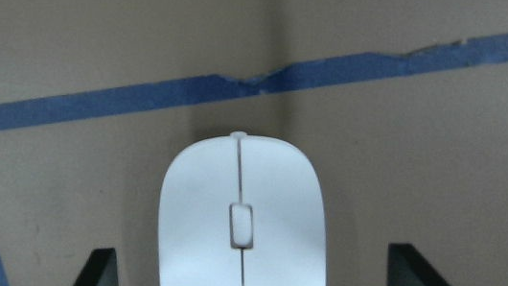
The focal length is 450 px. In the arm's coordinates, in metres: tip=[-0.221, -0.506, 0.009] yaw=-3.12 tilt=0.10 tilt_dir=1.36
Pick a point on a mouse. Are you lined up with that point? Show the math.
Mouse: at (241, 225)
Spot straight below the gripper: (249, 255)
Offset right in the image ≈ -0.004 m
Offset up in the image ≈ 0.017 m
Image right, in the arm's axes = (cos(yaw), sin(yaw)) = (cos(-3.12), sin(-3.12)) = (-1.000, -0.022)
Image up, in the arm's axes = (-sin(yaw), cos(yaw)) = (0.022, -1.000)
Move = offset right × image right + offset up × image up = -0.004 × (-1.000, -0.022) + 0.017 × (0.022, -1.000) = (0.004, -0.017) m
Target = tip + move = (-0.221, -0.506) + (0.004, -0.017) = (-0.217, -0.523) m
Length of the move = √(0.004² + (-0.017)²) = 0.017 m
Lined up (within 0.02 m)? 0.017 < 0.02, so yes
